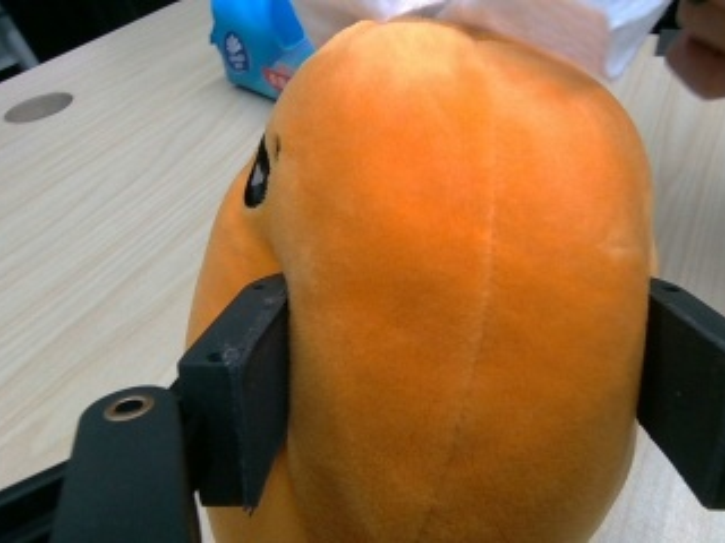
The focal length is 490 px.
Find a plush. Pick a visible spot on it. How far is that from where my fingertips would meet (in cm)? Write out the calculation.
Where the fingertips would meet: pixel (456, 304), depth ≈ 11.4 cm
Plush: pixel (440, 197), depth ≈ 7.1 cm
Ahead = object depth - fingertip depth = 7.1 - 11.4 = -4.3 cm
Right of the fingertips ≈ -0.6 cm
Down from the fingertips ≈ -1.8 cm
Total distance = √(ahead² + right² + down²) = √((-4.3)² + (-0.6)² + (-1.8)²) = 4.7 cm
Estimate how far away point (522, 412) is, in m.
0.073
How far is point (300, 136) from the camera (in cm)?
8.1
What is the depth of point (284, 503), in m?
0.081
